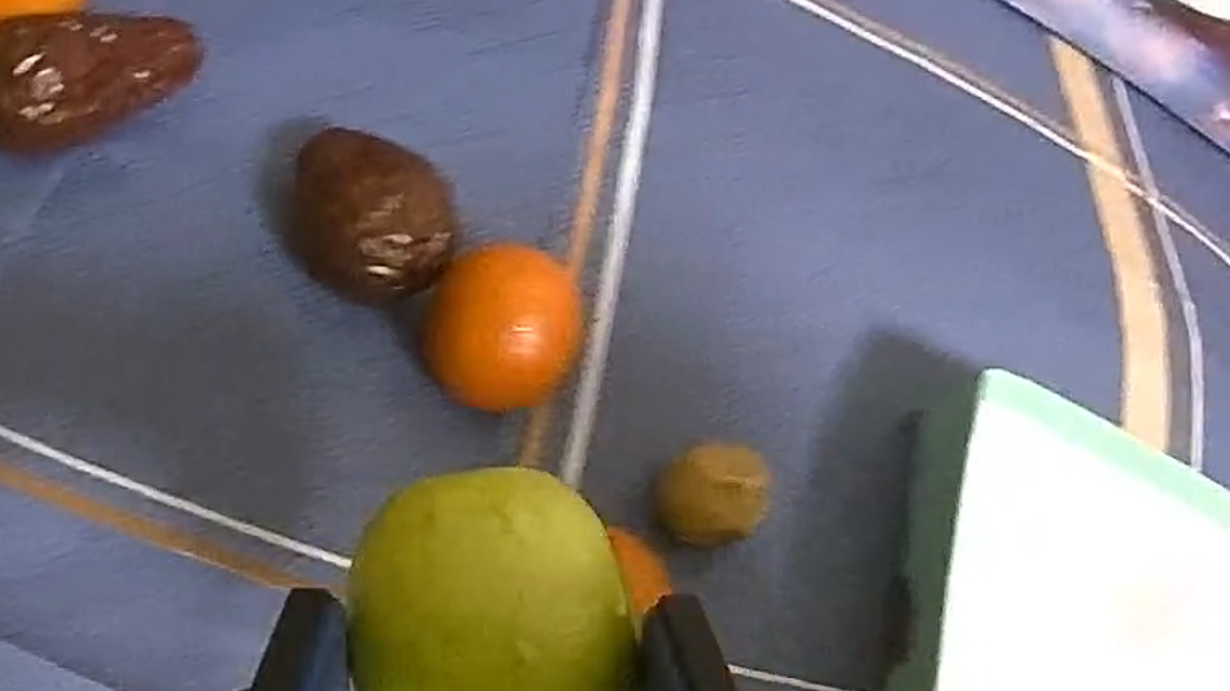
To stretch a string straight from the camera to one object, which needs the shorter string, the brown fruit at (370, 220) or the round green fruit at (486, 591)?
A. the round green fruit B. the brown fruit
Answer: A.
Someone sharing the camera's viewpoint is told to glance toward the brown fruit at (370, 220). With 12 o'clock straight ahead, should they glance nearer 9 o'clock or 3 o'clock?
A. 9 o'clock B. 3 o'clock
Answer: A.
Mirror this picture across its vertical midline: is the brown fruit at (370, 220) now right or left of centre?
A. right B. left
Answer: A.
